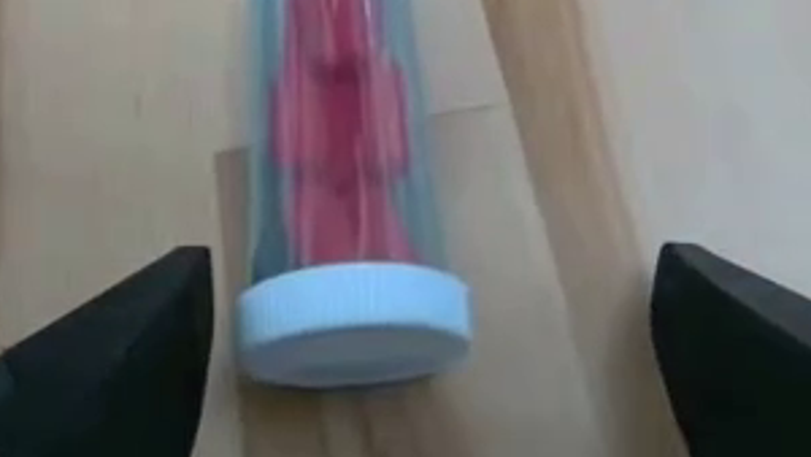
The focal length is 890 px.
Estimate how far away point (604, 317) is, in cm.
11.4
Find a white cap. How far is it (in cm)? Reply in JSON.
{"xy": [358, 323], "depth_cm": 9.1}
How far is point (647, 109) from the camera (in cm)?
12.6
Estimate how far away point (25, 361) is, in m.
0.074
